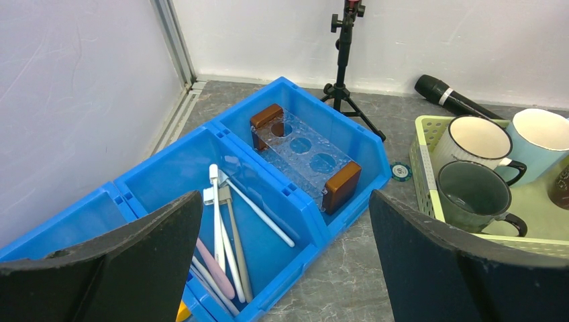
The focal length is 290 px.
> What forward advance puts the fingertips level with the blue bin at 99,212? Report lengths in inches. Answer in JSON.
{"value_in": 4.2}
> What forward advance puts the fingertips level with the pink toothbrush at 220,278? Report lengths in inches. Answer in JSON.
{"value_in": 1.7}
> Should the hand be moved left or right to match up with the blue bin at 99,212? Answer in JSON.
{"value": "left"}
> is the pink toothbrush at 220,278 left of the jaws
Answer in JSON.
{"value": true}
